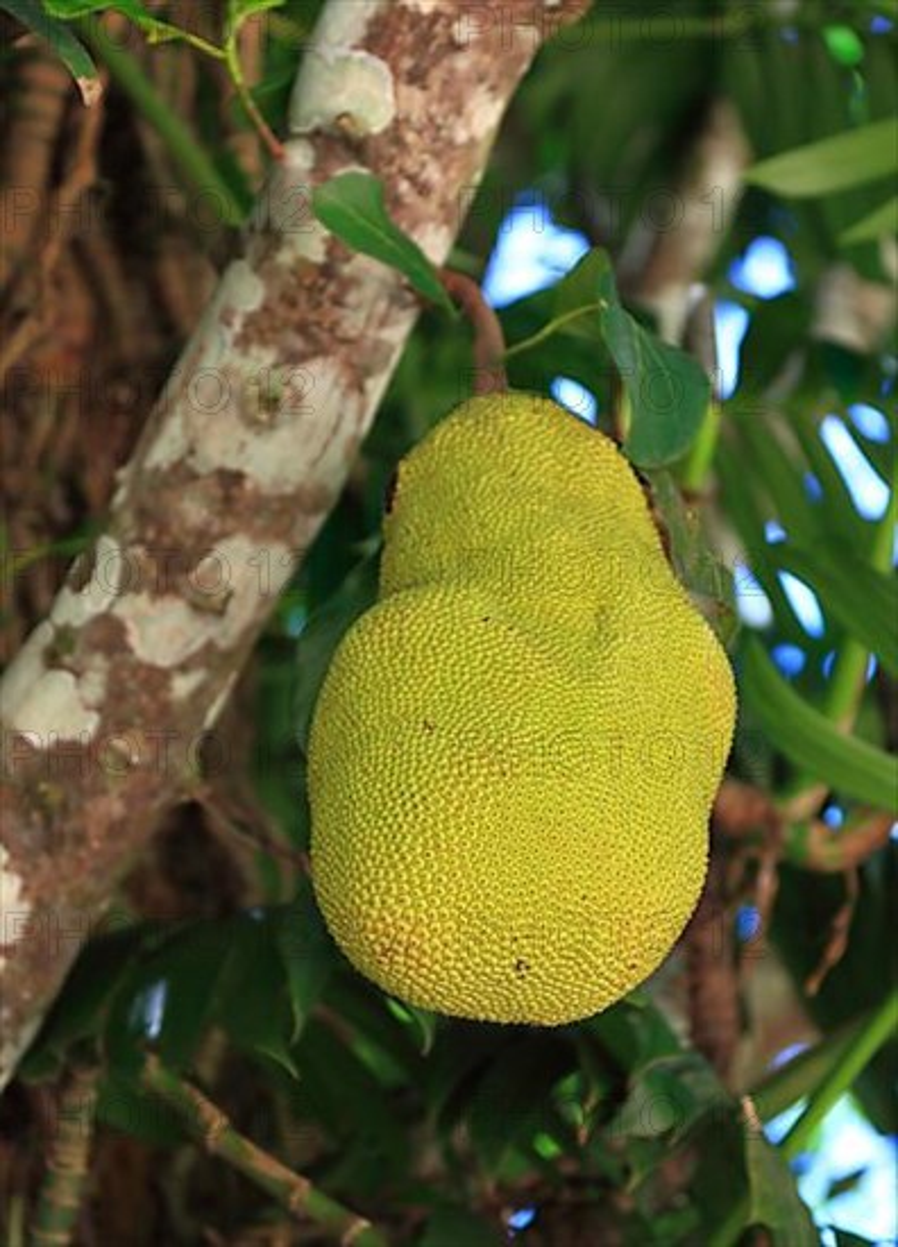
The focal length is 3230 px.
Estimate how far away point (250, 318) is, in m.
1.928
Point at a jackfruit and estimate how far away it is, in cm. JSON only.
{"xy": [518, 731], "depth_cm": 164.9}
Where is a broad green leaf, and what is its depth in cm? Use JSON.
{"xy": [695, 556], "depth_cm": 188.4}
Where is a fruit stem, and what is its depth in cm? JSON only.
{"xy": [481, 332], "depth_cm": 195.5}
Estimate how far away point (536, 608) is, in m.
1.739
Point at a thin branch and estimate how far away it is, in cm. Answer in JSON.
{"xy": [164, 123], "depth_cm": 233.7}
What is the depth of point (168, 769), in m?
1.941
